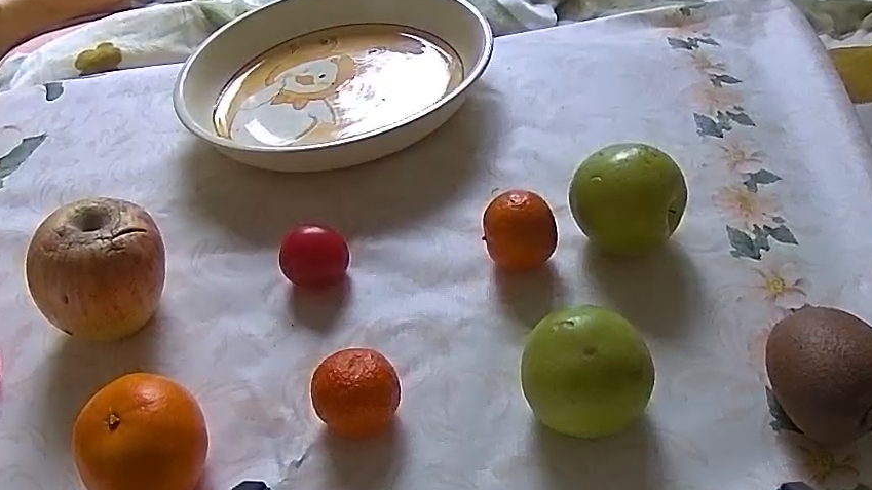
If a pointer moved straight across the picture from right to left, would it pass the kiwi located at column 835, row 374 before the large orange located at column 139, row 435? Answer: Yes
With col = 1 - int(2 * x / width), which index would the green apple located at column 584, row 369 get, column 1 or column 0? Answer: Column 0
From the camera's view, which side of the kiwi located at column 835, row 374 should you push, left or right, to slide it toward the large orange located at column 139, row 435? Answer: Right
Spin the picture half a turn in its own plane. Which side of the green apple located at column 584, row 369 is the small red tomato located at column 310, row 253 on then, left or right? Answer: Right
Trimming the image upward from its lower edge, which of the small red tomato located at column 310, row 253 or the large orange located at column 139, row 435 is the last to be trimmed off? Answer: The small red tomato
